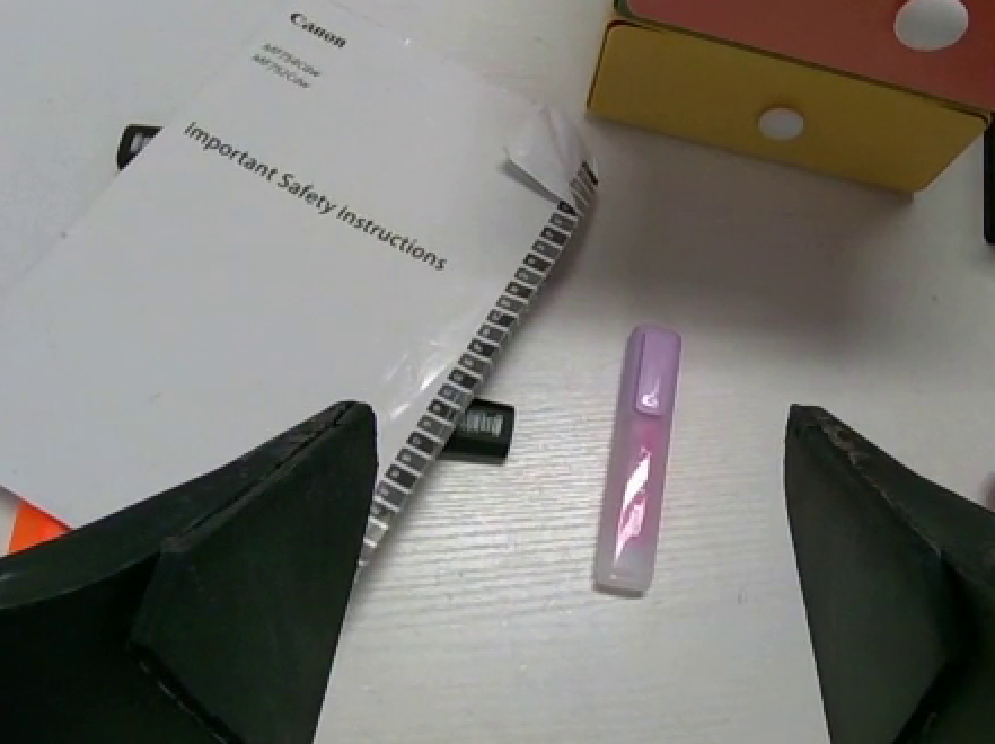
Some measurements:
Looking down the gripper's axis, the fingertips are behind the purple highlighter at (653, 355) by 6.3 inches.
In the photo, the purple highlighter is found to the right of the gripper.
The spiral notebook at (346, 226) is located 10.4 inches from the end effector's fingertips.
The side offset from the fingertips to the drawer at (723, 95) works out to 2.3 inches to the right.
Projected onto the approach axis, the distance from the fingertips to the drawer at (723, 95) comes to 10.9 inches.
